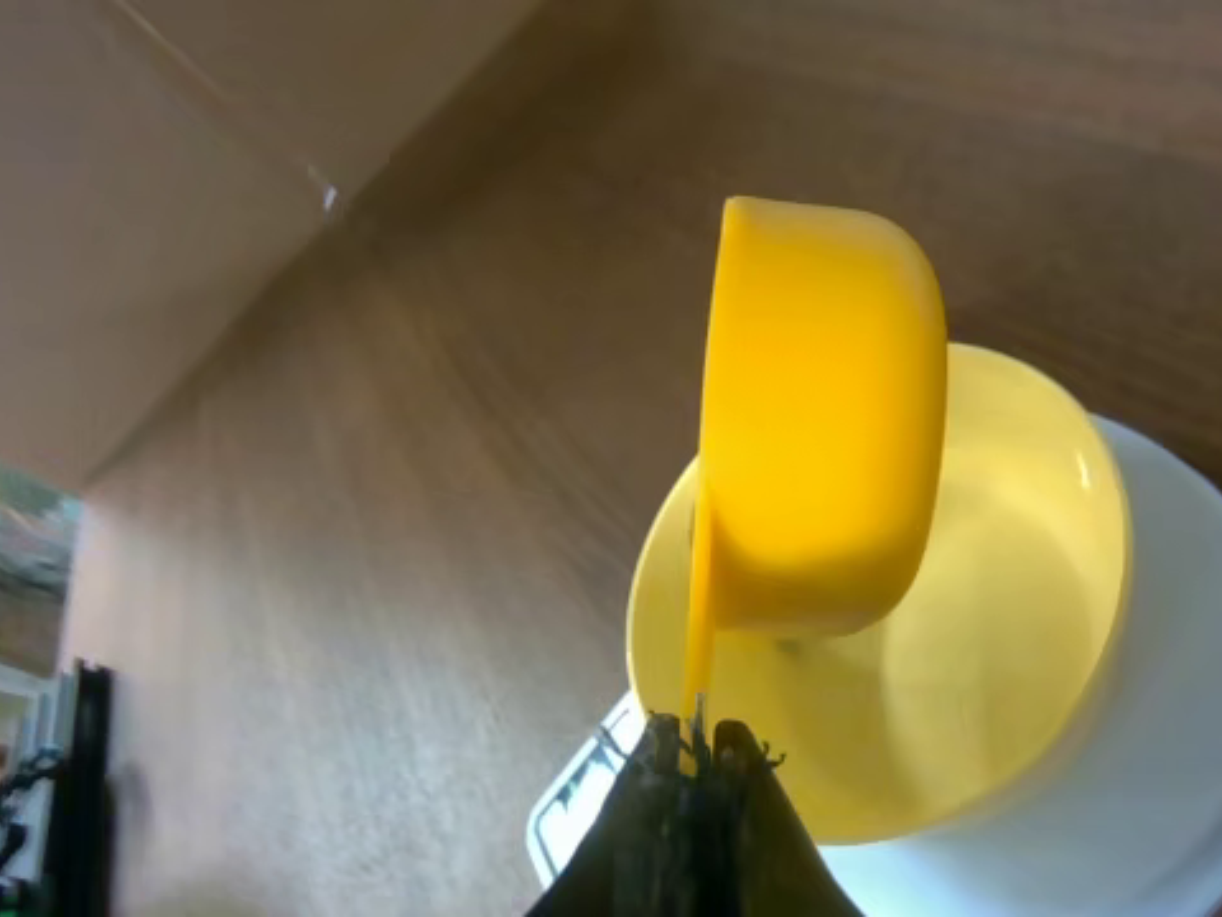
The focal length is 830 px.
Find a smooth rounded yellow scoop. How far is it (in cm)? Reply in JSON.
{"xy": [826, 357], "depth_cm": 10.4}
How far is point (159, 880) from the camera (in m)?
0.407
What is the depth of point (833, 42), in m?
0.479
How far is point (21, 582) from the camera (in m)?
2.093
